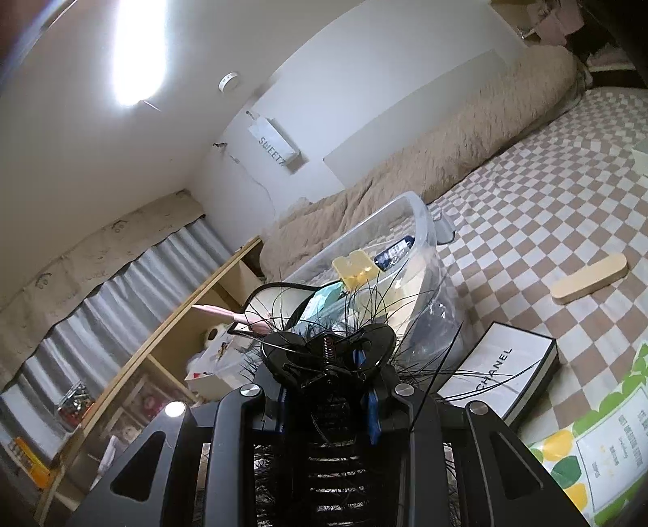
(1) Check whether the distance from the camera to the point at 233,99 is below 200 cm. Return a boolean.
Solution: True
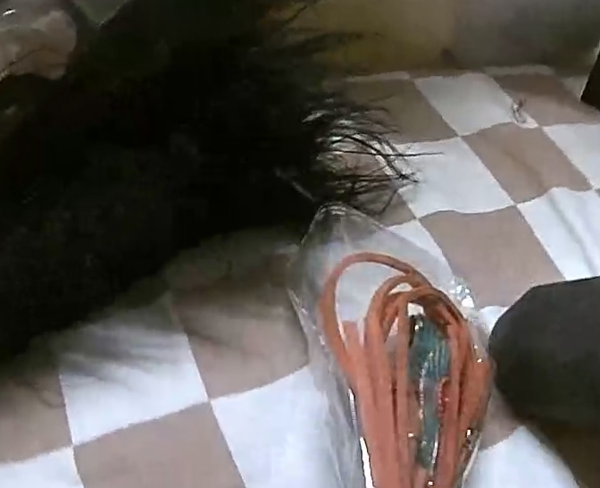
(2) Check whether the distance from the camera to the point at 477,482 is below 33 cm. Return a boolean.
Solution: True
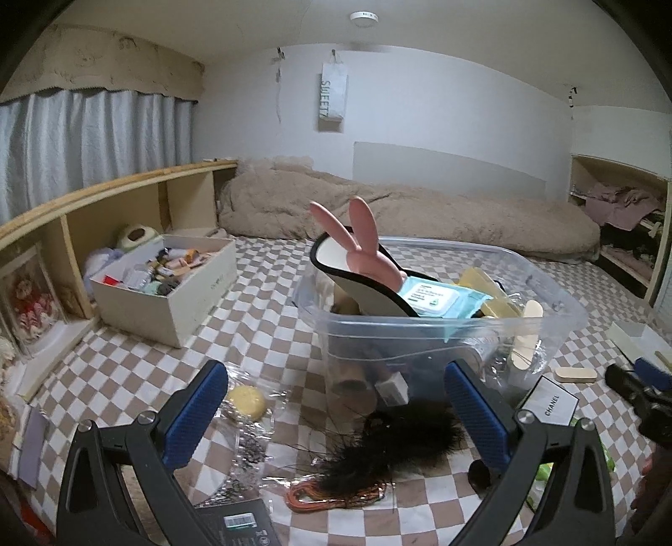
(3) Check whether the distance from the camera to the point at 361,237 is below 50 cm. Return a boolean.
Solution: True
